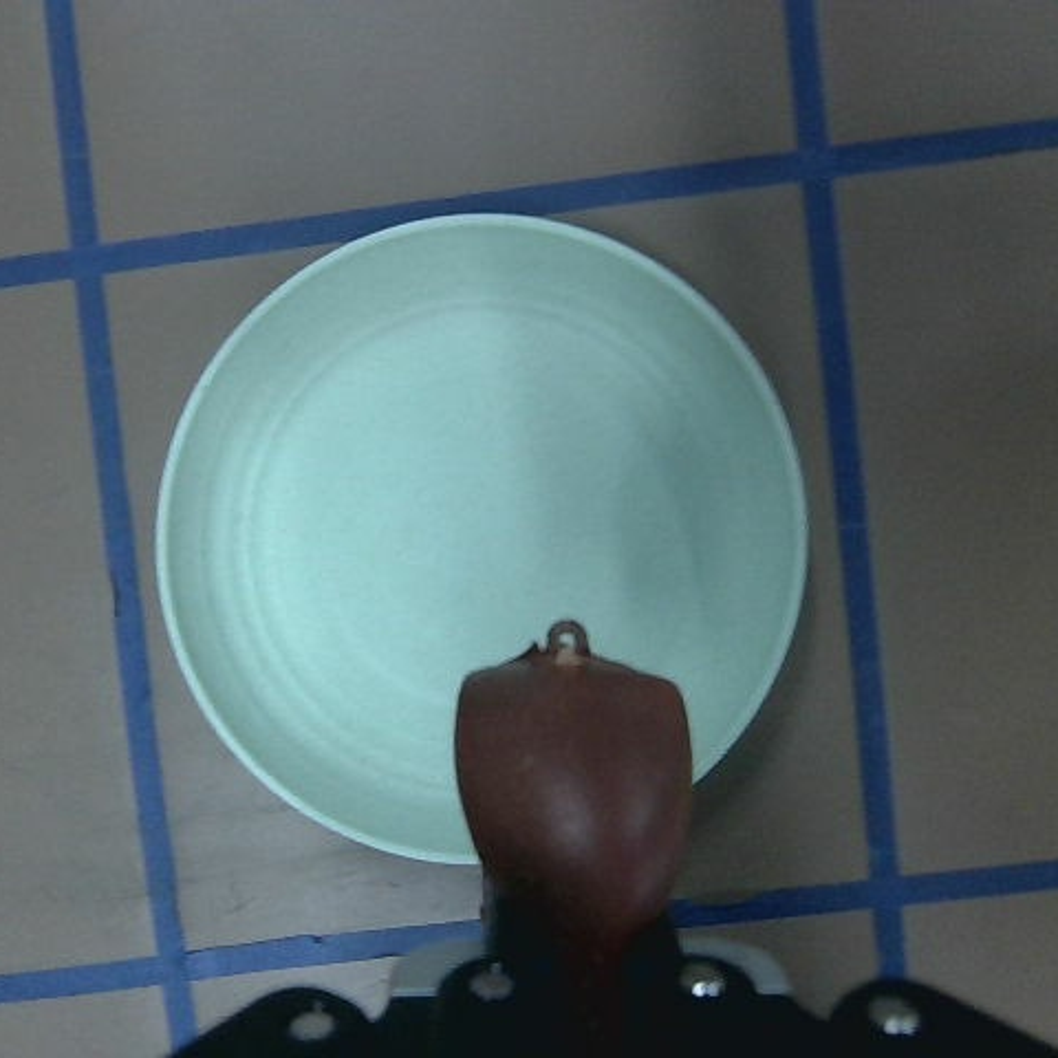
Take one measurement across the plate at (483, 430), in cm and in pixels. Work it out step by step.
Physical size ≈ 20.1 cm
Opposite edges: (173, 641), (782, 412)
Size in the image = √((782 − 173)² + (641 − 412)²) = 651 px
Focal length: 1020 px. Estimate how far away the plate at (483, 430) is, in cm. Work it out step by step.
Depth = focal length × physical size / size in the image = 1020 × 20.1 / 651 = 31.5 cm
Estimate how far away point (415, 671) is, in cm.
34.0
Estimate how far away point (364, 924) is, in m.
0.347
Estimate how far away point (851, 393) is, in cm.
33.4
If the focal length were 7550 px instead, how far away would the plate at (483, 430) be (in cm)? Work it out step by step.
Depth = focal length × physical size / size in the image = 7550 × 20.1 / 651 = 233.1 cm
